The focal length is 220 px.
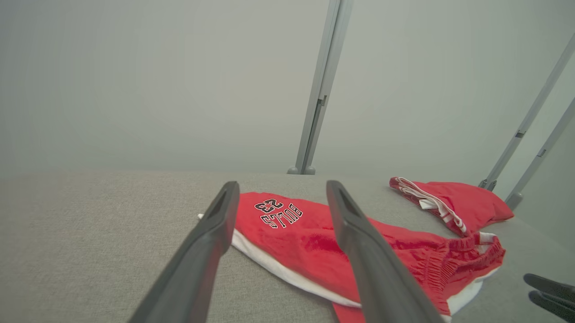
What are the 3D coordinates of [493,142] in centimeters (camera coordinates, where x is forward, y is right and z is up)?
(96.9, 95.0, 13.6)

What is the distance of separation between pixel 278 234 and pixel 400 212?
25.2 centimetres

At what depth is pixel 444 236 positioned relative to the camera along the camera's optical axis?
1.135ft

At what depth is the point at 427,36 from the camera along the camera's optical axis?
67.0 centimetres

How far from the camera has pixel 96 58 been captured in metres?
0.499

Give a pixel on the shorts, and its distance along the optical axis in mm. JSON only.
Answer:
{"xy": [291, 233], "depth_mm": 239}

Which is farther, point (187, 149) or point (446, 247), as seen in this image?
point (187, 149)

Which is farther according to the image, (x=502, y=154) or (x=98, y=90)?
(x=502, y=154)

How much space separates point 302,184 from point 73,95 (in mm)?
607

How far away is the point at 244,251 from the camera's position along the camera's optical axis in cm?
24.8

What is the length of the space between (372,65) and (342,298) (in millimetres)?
688

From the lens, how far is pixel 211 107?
0.617 metres

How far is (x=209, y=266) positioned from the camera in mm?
68

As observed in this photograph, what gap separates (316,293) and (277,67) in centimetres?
57.5

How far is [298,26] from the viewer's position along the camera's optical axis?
0.575m

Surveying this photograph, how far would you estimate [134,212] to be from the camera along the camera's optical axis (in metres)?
0.283

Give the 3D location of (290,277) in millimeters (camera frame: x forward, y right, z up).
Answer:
(226, 4, -109)

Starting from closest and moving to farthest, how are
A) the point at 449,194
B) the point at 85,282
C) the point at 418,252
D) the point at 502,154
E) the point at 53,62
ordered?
the point at 85,282
the point at 418,252
the point at 449,194
the point at 53,62
the point at 502,154
